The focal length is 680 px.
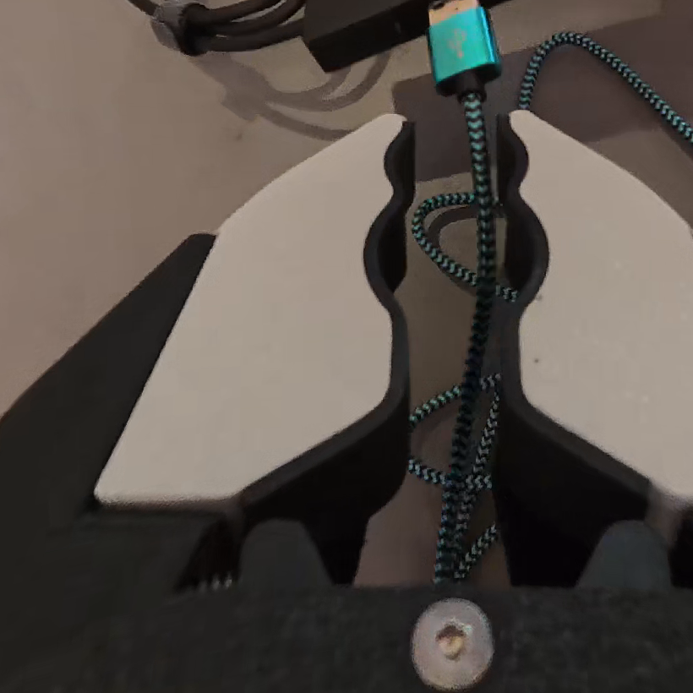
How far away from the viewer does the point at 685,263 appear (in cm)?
8.3

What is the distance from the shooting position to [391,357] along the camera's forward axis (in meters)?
0.08

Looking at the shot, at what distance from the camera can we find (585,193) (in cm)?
9.5

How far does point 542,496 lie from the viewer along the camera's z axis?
77 mm

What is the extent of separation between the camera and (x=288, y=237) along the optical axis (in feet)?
0.31
